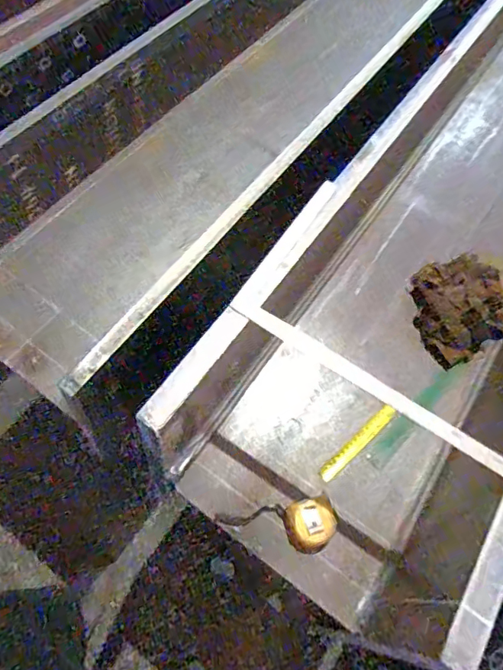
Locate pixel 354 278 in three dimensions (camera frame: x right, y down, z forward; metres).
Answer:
(0.190, -0.106, 0.931)

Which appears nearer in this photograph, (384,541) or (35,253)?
(384,541)

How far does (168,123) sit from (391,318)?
2.106 feet

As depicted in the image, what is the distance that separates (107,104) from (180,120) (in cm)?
35.1

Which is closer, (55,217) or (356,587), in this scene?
(356,587)

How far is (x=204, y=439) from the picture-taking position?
774mm

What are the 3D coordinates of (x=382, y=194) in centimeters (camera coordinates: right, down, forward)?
(26.6, -28.9, 101.7)

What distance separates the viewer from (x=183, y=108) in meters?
1.064

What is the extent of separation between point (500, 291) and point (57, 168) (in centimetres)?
82.2

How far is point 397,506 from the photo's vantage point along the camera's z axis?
2.554 feet

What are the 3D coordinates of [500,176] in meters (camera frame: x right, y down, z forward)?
(0.537, -0.346, 1.089)

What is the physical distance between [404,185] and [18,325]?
80.2 centimetres

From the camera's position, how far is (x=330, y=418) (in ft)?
2.719

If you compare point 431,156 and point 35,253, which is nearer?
point 35,253

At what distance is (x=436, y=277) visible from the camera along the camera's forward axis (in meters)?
0.938

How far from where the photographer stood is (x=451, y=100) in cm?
116.3

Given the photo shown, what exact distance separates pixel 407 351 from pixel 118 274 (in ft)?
1.767

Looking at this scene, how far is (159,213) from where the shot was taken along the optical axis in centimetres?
97.8

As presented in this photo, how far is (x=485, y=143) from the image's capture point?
44.45 inches

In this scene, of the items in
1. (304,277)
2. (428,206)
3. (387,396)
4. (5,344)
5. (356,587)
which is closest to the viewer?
(387,396)

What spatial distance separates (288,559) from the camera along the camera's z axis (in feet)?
2.403

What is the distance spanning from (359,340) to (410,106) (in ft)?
1.294

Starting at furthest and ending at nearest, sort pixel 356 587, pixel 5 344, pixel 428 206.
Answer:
pixel 428 206 > pixel 5 344 > pixel 356 587
